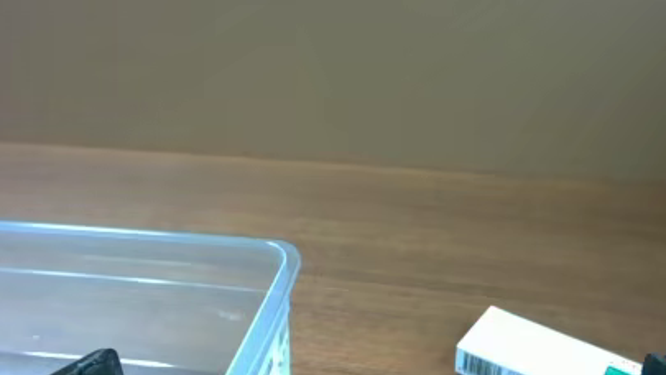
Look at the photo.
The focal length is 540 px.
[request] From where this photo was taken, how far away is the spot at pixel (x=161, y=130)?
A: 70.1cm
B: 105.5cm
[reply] A
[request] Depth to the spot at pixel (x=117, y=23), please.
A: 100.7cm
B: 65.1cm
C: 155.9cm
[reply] B
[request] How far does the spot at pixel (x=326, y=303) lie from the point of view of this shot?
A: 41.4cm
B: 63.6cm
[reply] A
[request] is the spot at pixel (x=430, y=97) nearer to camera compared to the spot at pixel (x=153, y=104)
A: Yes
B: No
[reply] A
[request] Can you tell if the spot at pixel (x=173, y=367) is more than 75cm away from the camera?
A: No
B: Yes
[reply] A
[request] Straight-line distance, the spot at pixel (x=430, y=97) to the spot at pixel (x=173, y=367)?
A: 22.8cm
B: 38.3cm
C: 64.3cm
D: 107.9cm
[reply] B
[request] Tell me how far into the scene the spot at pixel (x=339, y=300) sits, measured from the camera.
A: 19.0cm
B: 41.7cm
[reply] B
